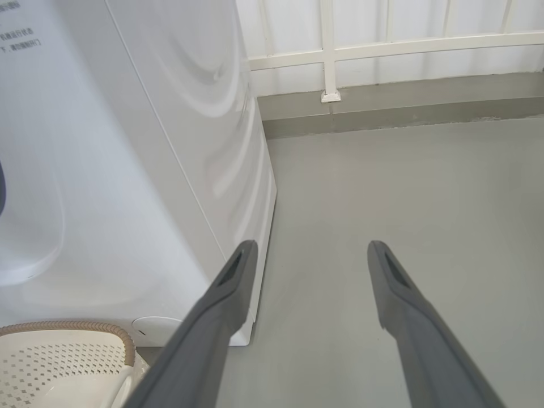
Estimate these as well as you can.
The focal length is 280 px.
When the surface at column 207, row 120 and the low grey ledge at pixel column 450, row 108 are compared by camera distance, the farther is the low grey ledge at pixel column 450, row 108.
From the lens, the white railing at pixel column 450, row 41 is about 94.7 centimeters away.
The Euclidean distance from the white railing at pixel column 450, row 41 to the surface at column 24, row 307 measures 133.8 centimeters.
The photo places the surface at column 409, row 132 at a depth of 96.9 centimeters.
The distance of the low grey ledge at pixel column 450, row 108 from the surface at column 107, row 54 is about 106.5 centimeters.
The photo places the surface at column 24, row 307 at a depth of 42.8 centimeters.
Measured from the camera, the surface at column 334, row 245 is 62.9 centimeters away.
